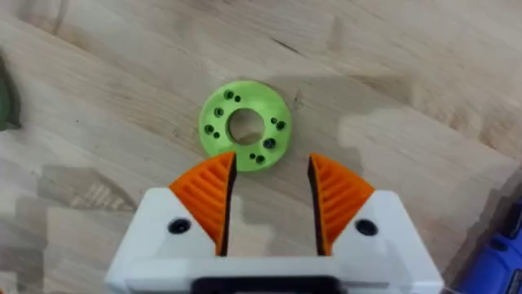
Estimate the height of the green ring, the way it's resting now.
0.8 inches.
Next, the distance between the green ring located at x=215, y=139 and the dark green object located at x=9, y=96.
8.5 inches.
